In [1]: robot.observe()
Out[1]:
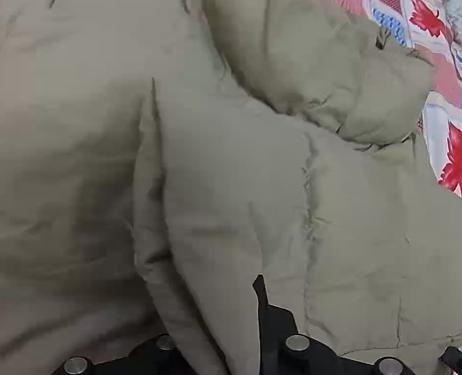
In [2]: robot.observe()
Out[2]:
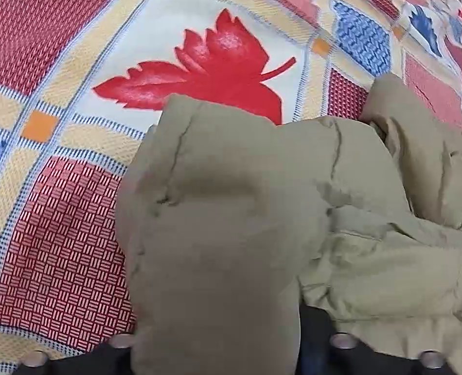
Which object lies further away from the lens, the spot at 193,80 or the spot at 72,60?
the spot at 193,80
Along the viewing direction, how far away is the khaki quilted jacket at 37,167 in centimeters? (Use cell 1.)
8.7 cm
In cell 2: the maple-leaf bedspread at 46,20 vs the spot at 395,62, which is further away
the spot at 395,62
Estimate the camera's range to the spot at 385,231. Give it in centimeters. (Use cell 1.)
17.5 cm
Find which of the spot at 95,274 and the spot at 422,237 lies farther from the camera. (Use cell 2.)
the spot at 422,237
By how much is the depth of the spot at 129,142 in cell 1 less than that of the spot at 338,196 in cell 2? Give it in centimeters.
6.5 cm
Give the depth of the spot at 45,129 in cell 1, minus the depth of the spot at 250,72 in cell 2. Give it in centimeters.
-13.9 cm
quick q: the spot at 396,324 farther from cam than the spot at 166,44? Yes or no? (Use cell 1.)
yes
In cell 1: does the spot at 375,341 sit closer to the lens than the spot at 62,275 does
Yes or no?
no
